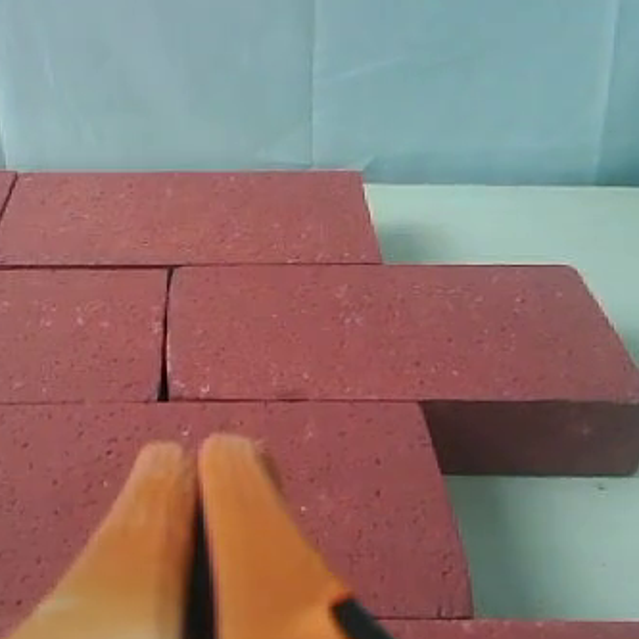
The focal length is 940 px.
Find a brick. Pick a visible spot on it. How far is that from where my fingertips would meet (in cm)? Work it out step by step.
Where the fingertips would meet: pixel (202, 509), depth ≈ 12.0 cm
Brick: pixel (513, 357), depth ≈ 48.6 cm
Forward = object depth - fingertip depth = 48.6 - 12.0 = 36.6 cm
Right of the fingertips ≈ 15.8 cm
Down from the fingertips ≈ 1.9 cm
Straight-line distance = √(forward² + right² + down²) = √(36.6² + 15.8² + 1.9²) = 39.9 cm
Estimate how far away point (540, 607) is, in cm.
42.1
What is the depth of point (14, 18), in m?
0.715
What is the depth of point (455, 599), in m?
0.365
